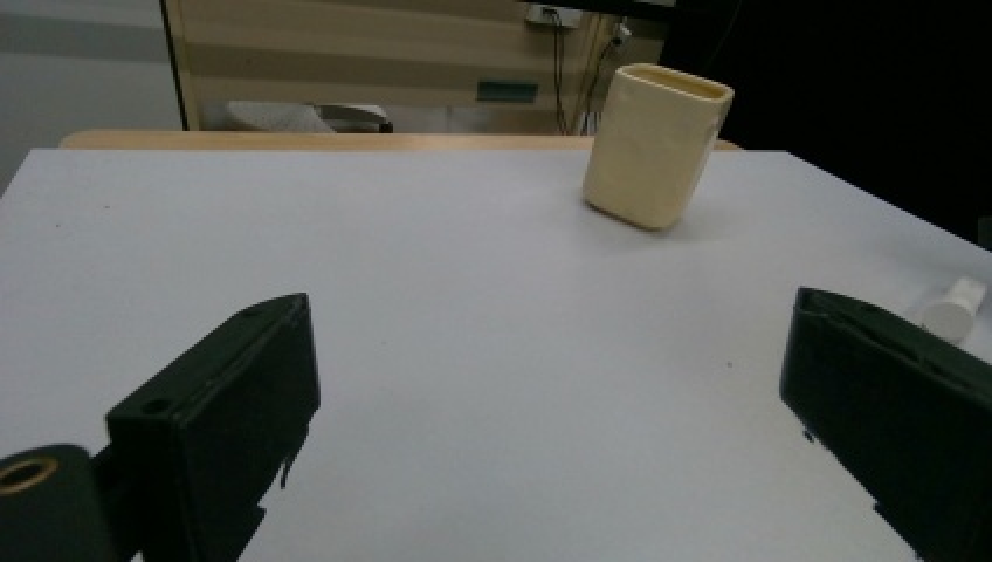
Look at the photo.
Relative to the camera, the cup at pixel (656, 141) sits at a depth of 0.373 m.
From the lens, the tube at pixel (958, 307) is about 0.354 m away.
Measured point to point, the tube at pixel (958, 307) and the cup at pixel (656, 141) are 0.241 m apart.
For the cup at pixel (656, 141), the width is 0.086 m.
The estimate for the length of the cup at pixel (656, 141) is 0.132 m.
